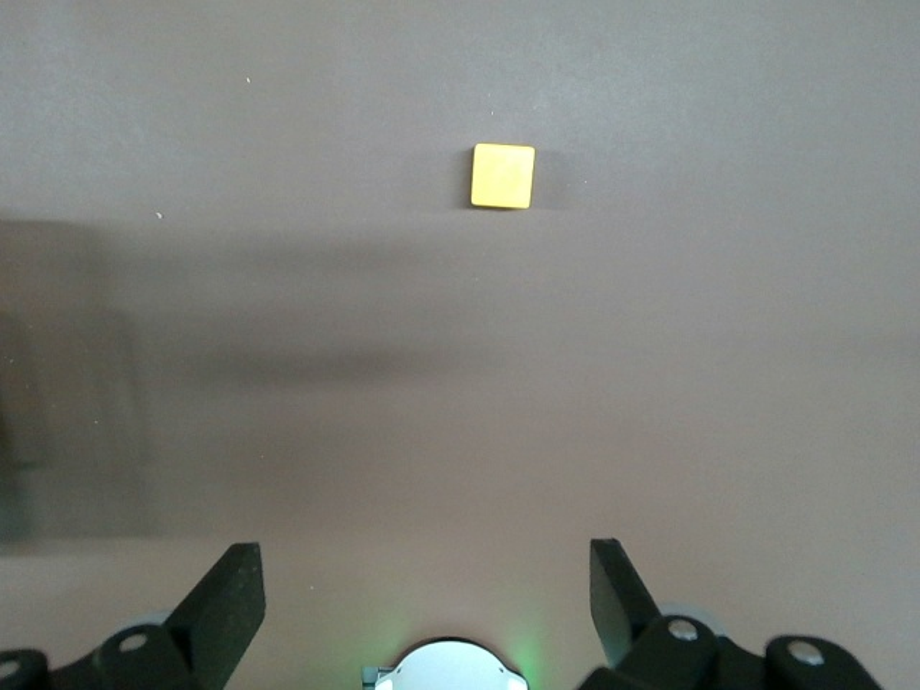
### What's the distance from my viewpoint to the yellow block? Report lengths in inches. Number only.
18.0

### Jaw opening for the yellow block? Report lengths in inches. Number only.
1.9

